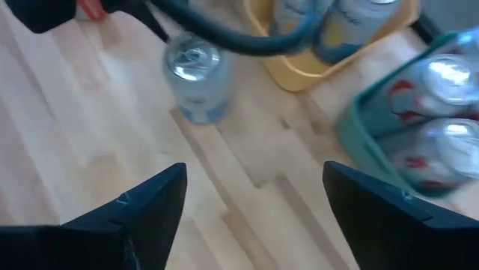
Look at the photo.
Robot, how far forward along the gripper's pointing direction is the silver can located at (431, 92) from your fingertips? Answer: 13.5 centimetres
In this wrist-cam shot, is the silver can located at (431, 92) on the left or the right side of the fingers? Answer: right
In the wrist cam, what up/down offset separates the end effector's pointing axis from the silver can located at (431, 92)? Answer: up 1.1 centimetres
